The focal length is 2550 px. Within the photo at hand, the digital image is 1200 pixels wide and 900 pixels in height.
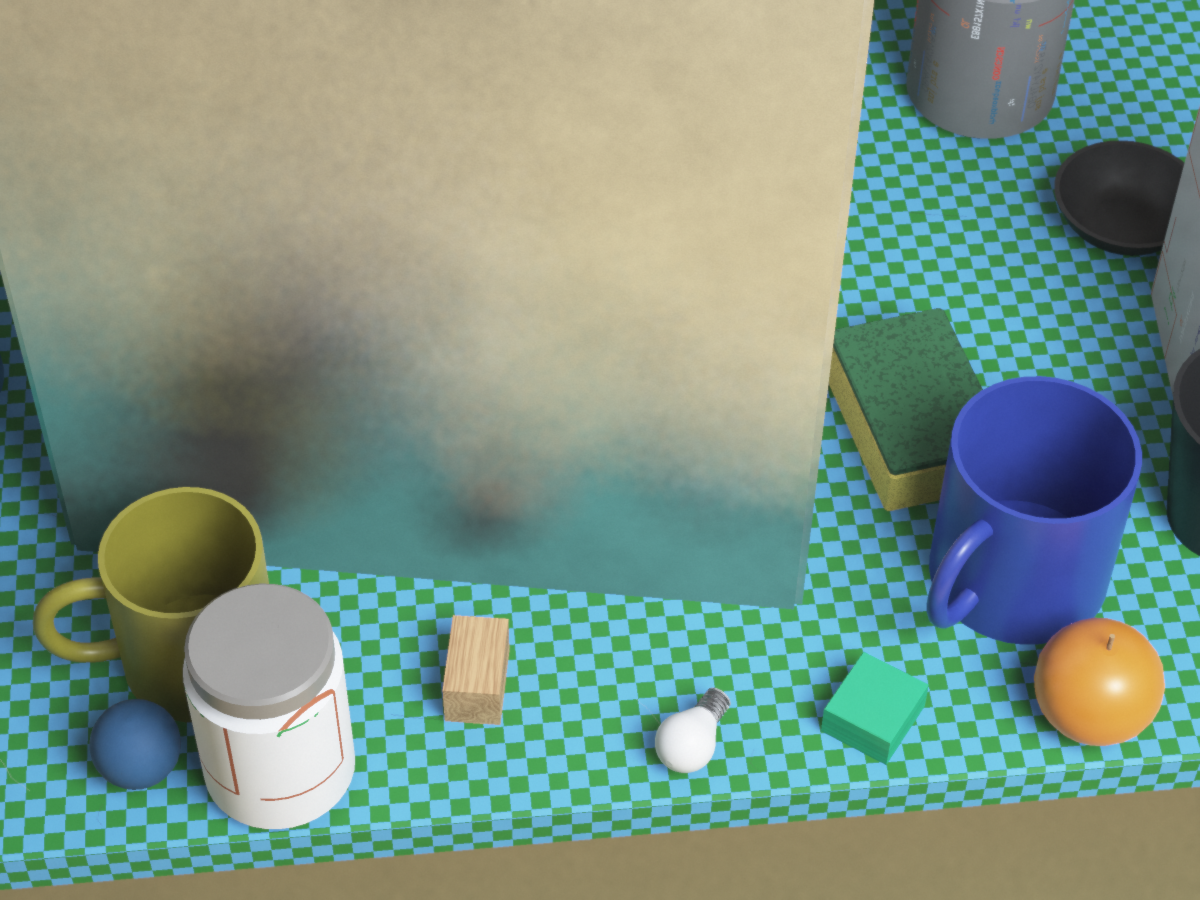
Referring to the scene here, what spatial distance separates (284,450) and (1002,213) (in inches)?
18.54

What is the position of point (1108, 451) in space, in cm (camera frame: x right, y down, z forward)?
(25.2, 0.1, 126.2)

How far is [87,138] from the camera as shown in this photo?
107.4 centimetres

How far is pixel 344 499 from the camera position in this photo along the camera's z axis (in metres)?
1.253

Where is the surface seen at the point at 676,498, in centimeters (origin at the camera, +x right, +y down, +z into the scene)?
(3.7, 2.3, 122.7)

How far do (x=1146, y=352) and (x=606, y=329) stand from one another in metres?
0.396

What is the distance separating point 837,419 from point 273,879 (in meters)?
0.730

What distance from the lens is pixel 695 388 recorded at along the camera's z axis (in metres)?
1.162

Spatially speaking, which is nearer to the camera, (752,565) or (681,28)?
(681,28)

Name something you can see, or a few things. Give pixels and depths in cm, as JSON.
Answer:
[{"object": "ball", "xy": [135, 744], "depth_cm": 118.9}, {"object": "block", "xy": [874, 708], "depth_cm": 122.7}]

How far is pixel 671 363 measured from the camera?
45.28 inches

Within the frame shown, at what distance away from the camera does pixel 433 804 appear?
121.5 centimetres

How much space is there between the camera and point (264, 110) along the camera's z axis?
105.1 centimetres

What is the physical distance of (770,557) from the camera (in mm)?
1256

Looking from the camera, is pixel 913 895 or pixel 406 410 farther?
pixel 913 895

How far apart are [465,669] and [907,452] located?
25.7cm

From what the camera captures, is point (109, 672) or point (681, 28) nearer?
point (681, 28)

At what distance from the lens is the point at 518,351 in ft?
3.786
